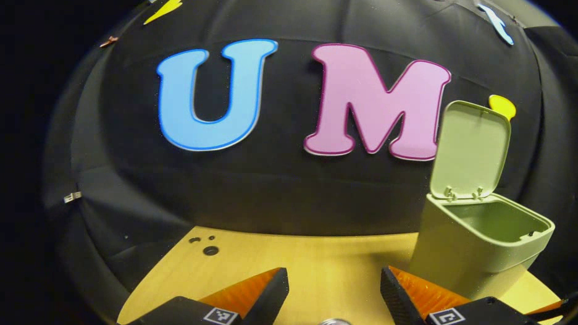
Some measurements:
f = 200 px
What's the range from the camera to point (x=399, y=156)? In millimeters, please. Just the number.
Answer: 443
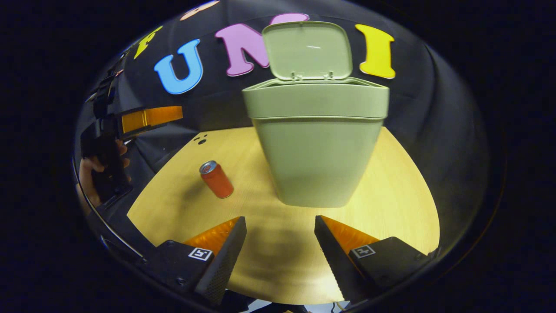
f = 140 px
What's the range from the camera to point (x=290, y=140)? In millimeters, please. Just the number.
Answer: 197
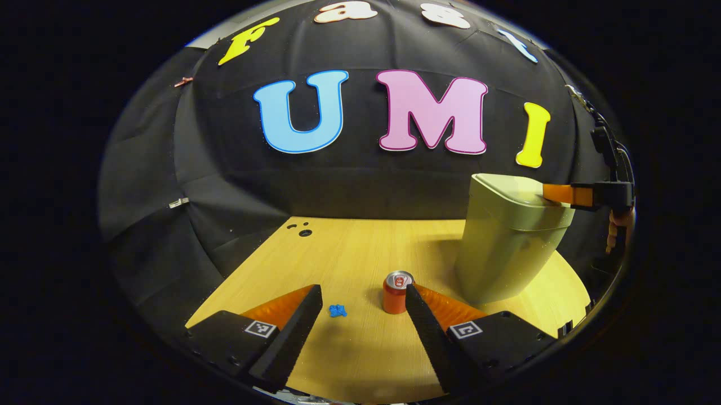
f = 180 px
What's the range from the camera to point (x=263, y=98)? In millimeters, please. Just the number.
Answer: 448
